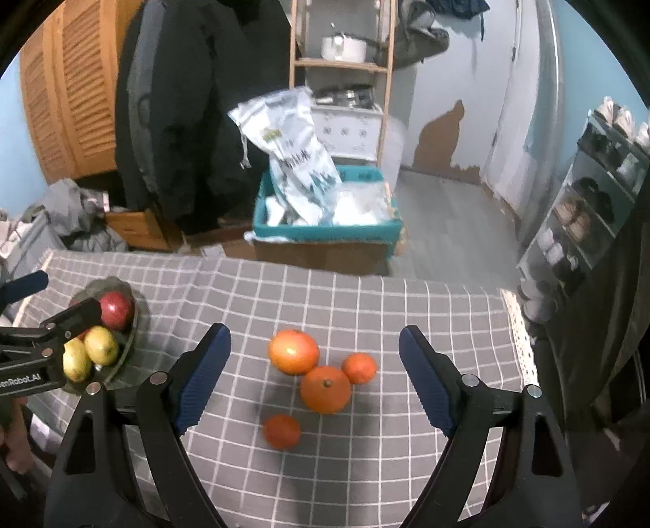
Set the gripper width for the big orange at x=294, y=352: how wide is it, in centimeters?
Approx. 6.4 centimeters.
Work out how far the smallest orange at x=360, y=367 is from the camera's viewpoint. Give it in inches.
Approx. 11.6 inches.
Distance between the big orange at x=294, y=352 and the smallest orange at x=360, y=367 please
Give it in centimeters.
Approx. 8.6 centimeters.
